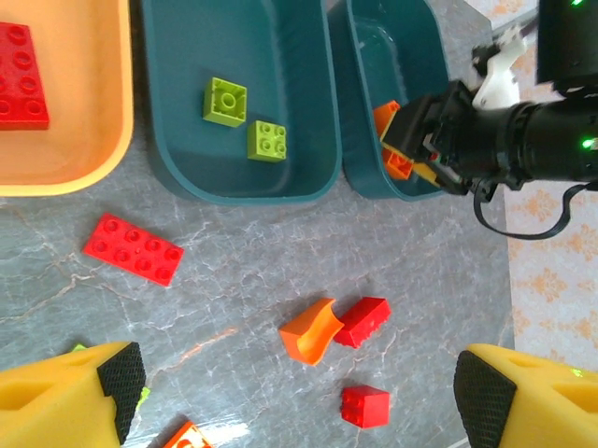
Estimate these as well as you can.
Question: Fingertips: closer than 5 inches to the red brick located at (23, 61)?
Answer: No.

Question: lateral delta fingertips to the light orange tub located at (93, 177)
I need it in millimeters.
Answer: 120 millimeters left.

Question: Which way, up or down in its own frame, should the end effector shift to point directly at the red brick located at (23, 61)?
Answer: Up.

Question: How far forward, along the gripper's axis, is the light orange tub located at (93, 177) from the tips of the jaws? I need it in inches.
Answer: About 5.2 inches.

